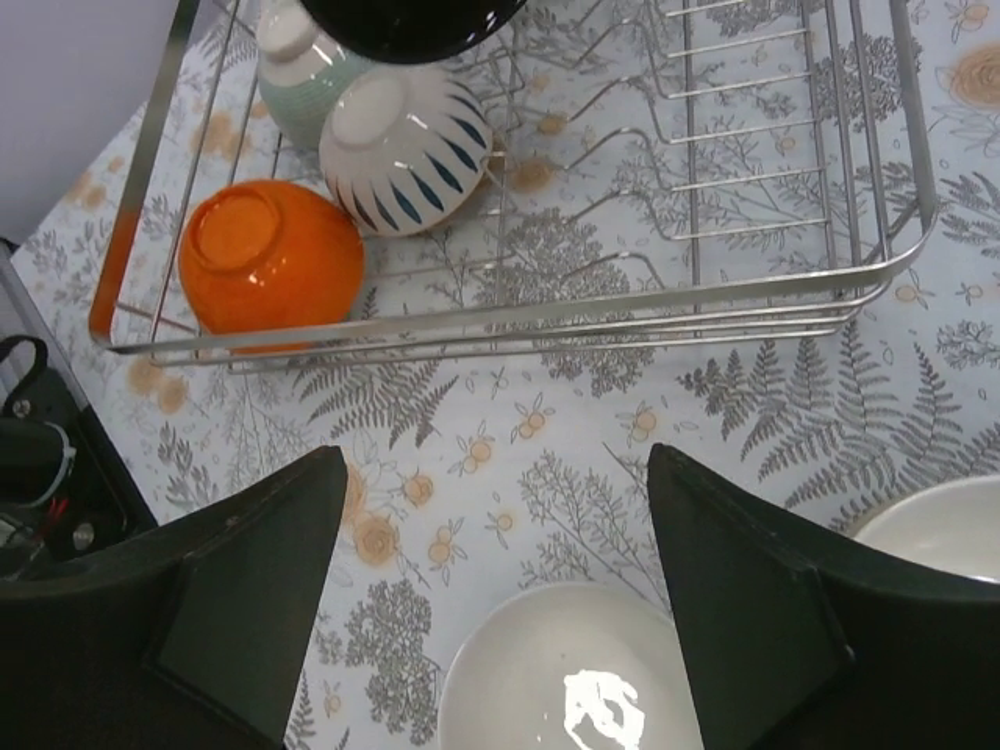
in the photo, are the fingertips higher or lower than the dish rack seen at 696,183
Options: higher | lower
lower
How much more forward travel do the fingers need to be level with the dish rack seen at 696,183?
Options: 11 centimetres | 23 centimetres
23 centimetres
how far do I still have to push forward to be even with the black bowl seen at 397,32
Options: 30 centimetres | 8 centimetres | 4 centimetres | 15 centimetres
15 centimetres
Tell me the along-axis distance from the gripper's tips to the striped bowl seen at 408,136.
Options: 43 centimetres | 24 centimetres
24 centimetres
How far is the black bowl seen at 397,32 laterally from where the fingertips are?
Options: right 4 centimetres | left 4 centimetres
left 4 centimetres
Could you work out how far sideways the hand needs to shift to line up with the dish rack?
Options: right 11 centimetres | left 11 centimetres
right 11 centimetres
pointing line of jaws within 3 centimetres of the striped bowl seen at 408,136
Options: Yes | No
No
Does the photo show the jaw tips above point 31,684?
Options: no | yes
yes
